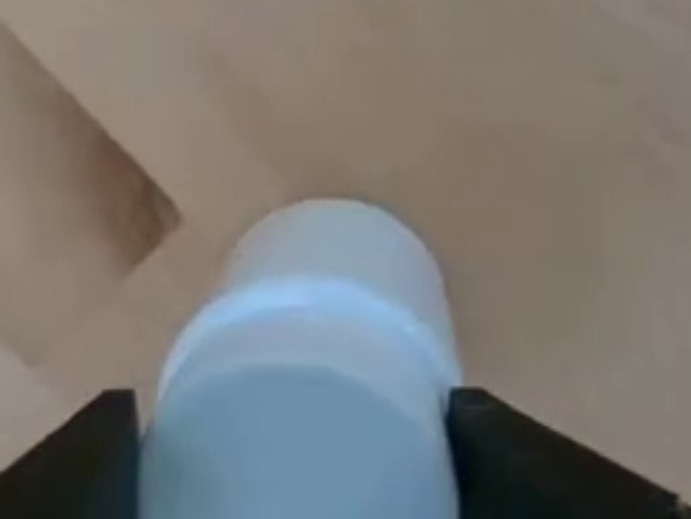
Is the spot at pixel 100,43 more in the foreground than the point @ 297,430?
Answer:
Nope
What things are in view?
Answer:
A pale bluish-white rounded object, two black gripper fingers and a light brown wood-like surface are in view.
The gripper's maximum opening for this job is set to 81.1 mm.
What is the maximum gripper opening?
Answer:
The maximum gripper opening is set to 81.1 mm.
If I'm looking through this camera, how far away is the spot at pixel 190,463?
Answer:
9.7 cm
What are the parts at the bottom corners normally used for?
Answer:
Gripping and holding objects
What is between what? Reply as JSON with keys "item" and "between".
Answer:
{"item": "pale rounded object", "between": "two black gripper fingers"}
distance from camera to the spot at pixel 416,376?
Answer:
10.5 cm
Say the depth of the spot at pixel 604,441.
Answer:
17.2 cm
